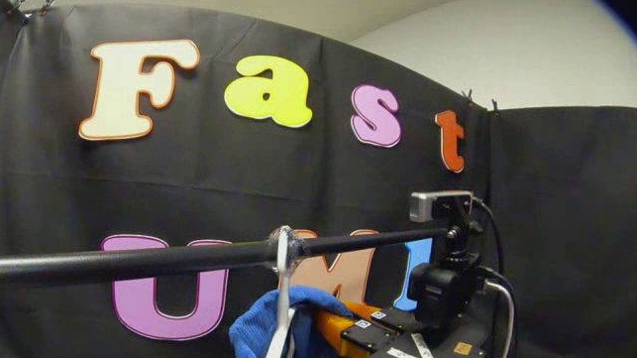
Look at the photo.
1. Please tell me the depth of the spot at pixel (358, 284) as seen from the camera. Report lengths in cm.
82.3 cm
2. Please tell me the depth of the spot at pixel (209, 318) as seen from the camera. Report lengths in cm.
58.8 cm
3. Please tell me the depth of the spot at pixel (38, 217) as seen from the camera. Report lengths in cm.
45.2 cm
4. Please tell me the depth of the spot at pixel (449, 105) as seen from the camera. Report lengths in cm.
120.5 cm
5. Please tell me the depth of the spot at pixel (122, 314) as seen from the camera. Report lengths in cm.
49.9 cm
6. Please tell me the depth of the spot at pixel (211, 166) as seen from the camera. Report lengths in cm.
65.3 cm
